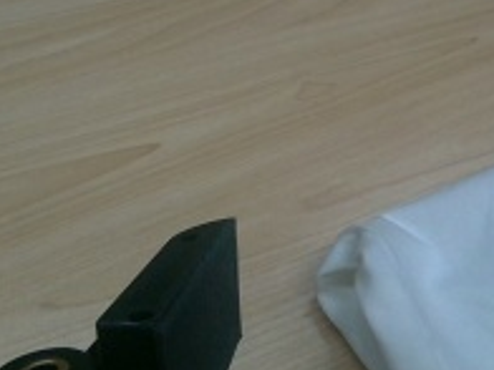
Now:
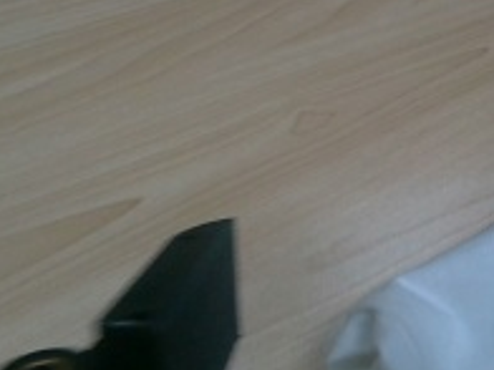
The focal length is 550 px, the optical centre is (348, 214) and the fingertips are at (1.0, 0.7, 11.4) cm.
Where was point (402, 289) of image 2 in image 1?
[386, 222]
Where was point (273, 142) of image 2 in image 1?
[279, 104]
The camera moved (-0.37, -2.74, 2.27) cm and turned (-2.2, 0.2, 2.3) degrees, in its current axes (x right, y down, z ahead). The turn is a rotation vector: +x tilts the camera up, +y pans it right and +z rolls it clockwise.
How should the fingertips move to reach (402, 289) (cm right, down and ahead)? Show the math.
In image 1: (386, 222)
Lens distortion: small
With the camera's turn undone = (386, 222) rotated by (2.2, -0.2, -2.3) degrees = (384, 199)
Disparity in y = 199 - 289 = -90 px
Pixels from centre = 199 - 214 = -15 px
Depth = (focal length · move down - pixels from centre · move ahead) / disparity = (550 · (-2.74) - (-15) · 2.27) / (-90) = (-1507 - (-34.05)) / (-90) = -1472.95 / (-90) = 16.4 cm
Right of the camera = (x - centre x) · depth / focal length = (402 - 348) · 16.4 / 550 = 1.6 cm
Down from the camera = (y - centre y) · depth / focal length = (289 - 214) · 16.4 / 550 = 2.2 cm
Offset = (right, down, depth) - fingertips = (1.6, 2.2, 16.4) - (1.0, 0.7, 11.4) = (0.6, 1.5, 5.0) cm
Between the fingers? no
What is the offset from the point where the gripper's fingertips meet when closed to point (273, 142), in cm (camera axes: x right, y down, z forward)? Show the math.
In image 1: (279, 104)
Lens distortion: small
With the camera's turn undone = (279, 104) rotated by (2.2, -0.2, -2.3) degrees = (272, 85)
Disparity in y = 85 - 142 = -57 px
Pixels from centre = 85 - 214 = -129 px
Depth = (focal length · move down - pixels from centre · move ahead) / disparity = (550 · (-2.74) - (-129) · 2.27) / (-57) = (-1507 - (-292.83)) / (-57) = -1214.17 / (-57) = 21.3 cm
Right of the camera = (x - centre x) · depth / focal length = (273 - 348) · 21.3 / 550 = -2.9 cm
Down from the camera = (y - centre y) · depth / focal length = (142 - 214) · 21.3 / 550 = -2.8 cm
Offset = (right, down, depth) - fingertips = (-2.9, -2.8, 21.3) - (1.0, 0.7, 11.4) = (-3.9, -3.5, 9.9) cm
Between the fingers? no
